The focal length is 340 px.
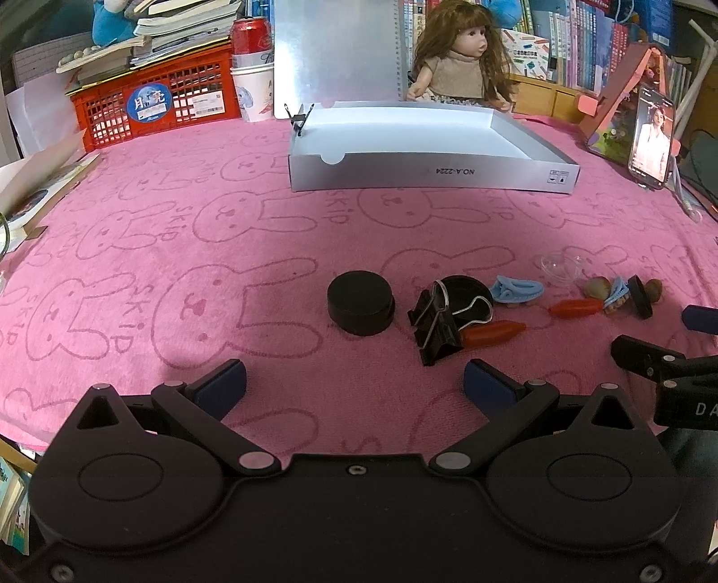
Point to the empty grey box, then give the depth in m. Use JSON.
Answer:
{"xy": [431, 173], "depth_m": 0.286}

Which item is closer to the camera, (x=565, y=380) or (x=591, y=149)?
(x=565, y=380)

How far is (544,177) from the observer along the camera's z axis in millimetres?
295

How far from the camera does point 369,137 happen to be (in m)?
0.396

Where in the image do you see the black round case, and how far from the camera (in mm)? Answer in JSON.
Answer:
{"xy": [360, 303], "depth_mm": 169}

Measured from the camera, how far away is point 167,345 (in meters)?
0.165

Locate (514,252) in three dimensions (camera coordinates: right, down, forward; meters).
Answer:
(0.115, -0.022, 0.227)

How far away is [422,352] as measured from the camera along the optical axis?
0.163m

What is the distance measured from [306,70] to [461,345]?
50.4 centimetres

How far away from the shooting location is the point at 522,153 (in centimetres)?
39.0

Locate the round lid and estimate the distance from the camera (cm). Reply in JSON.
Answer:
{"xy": [467, 292], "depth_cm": 18.4}

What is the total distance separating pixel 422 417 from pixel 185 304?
0.150 metres

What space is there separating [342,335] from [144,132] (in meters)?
0.628

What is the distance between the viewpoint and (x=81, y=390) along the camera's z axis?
5.39 inches

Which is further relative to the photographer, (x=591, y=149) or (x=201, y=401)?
(x=591, y=149)

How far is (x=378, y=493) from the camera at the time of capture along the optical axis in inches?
2.01

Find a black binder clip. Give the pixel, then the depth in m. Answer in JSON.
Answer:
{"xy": [438, 330], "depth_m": 0.156}

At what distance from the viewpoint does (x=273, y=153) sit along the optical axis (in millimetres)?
367

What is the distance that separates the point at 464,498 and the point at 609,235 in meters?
0.320

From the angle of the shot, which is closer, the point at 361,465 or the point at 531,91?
the point at 361,465

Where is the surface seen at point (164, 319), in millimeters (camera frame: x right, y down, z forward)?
(-117, 22, 179)
